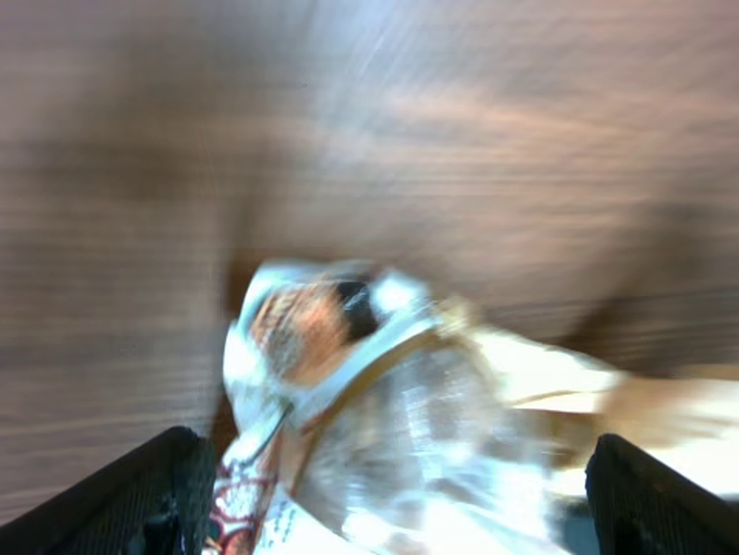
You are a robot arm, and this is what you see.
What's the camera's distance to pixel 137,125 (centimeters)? 13.0cm.
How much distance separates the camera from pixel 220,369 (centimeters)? 15.6cm or so.
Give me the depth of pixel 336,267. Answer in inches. About 6.0in from the camera.
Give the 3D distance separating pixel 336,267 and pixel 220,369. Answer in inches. Around 1.9in.
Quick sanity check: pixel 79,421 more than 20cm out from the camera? Nope.
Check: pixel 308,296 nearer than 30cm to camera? Yep.
